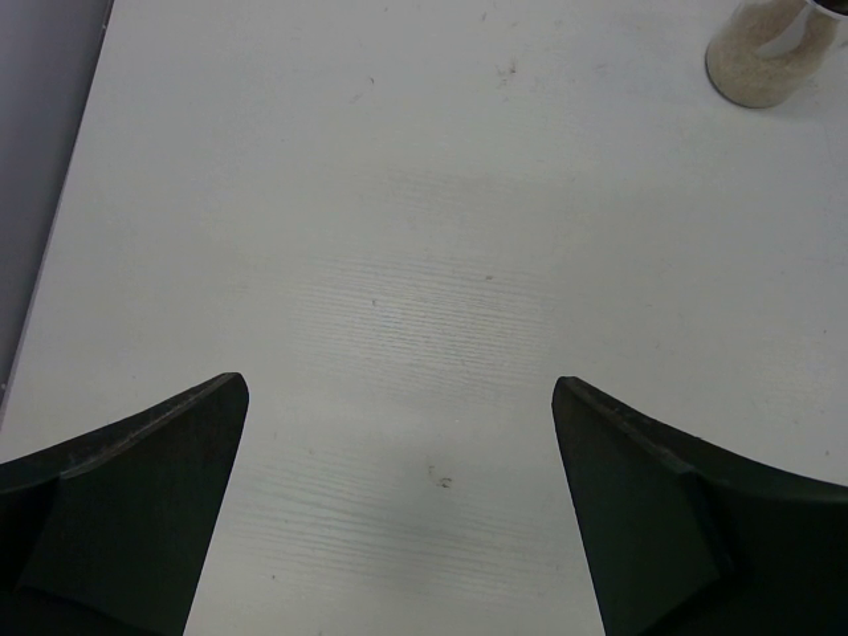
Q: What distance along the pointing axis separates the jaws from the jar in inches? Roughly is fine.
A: 9
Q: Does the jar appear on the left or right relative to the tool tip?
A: right
